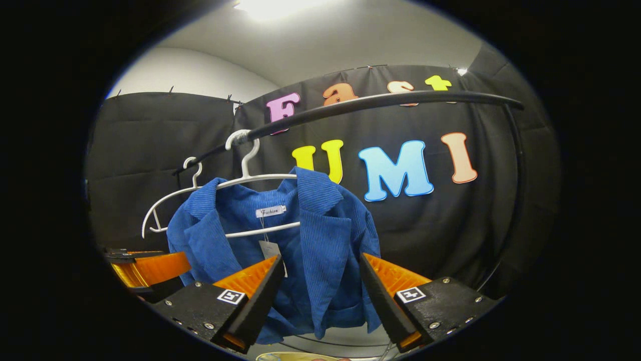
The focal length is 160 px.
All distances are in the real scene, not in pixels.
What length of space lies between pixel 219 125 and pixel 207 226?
1.366m

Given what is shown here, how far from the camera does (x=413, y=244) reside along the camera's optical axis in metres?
0.670

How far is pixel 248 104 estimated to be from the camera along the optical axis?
3.781 ft

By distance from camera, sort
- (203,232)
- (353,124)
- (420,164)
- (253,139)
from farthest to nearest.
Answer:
(353,124) > (420,164) > (253,139) > (203,232)

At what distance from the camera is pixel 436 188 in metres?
0.647

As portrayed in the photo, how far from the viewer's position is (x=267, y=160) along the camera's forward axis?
1.079m

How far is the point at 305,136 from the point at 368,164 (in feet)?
1.480

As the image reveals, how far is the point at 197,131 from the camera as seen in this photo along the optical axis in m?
0.947

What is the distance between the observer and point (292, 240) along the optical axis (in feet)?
0.843

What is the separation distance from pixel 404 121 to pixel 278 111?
2.828ft

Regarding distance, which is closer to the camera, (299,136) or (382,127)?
(382,127)

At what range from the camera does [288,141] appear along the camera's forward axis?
1.025 metres

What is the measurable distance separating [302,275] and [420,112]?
966 millimetres

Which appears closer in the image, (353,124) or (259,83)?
(353,124)

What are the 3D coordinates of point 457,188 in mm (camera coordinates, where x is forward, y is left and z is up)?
(598, -687, -25)

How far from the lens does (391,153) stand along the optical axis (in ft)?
2.474

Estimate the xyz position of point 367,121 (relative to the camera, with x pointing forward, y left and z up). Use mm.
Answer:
(811, -257, 398)

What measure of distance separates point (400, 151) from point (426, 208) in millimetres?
351

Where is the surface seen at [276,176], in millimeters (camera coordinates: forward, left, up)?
(242, 71, 13)

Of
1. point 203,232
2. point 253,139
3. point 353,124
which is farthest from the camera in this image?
point 353,124

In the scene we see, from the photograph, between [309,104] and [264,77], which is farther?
[264,77]

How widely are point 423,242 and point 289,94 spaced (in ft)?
4.567

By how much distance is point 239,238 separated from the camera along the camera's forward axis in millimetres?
254
